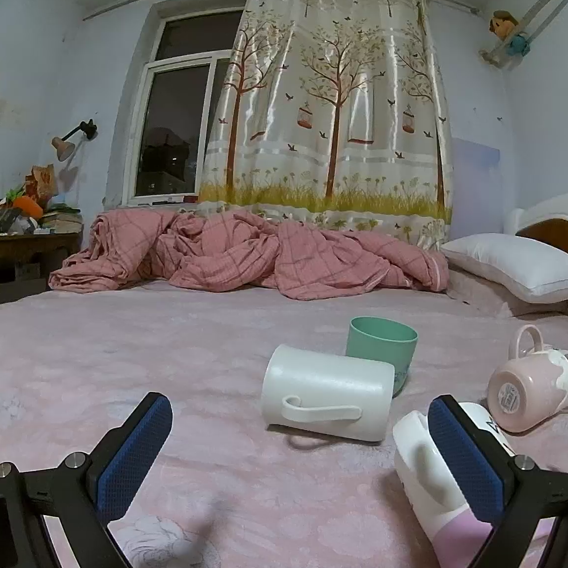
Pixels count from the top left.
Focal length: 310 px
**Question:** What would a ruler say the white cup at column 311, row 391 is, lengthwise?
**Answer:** ~10.9 cm.

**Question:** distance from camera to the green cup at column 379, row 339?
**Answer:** ~33.7 cm.

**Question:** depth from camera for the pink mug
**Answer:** ~23.4 cm.

